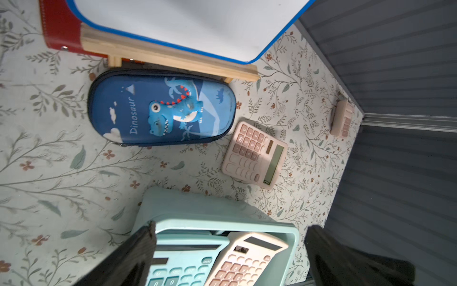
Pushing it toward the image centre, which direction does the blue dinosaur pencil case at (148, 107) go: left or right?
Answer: Right.
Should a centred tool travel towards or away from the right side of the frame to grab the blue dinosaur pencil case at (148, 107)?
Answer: Away from.
